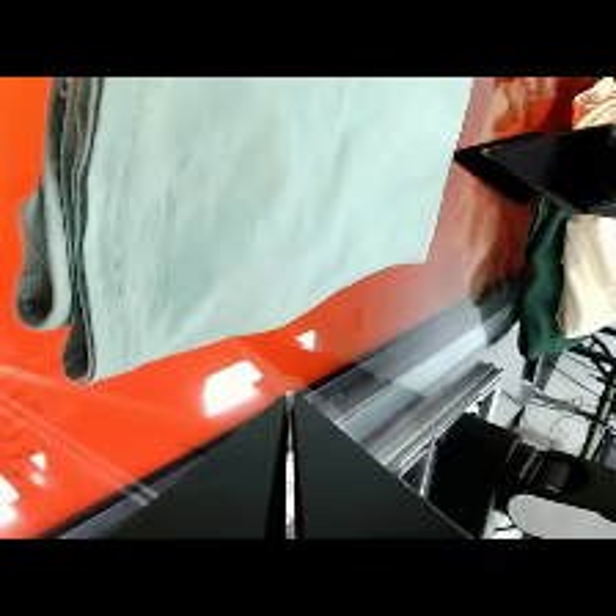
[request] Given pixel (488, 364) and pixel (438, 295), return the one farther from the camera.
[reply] pixel (488, 364)
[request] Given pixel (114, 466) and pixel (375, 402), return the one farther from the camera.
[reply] pixel (375, 402)
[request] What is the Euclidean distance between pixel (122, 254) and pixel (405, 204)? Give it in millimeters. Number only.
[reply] 274
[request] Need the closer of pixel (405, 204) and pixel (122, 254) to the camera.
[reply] pixel (122, 254)
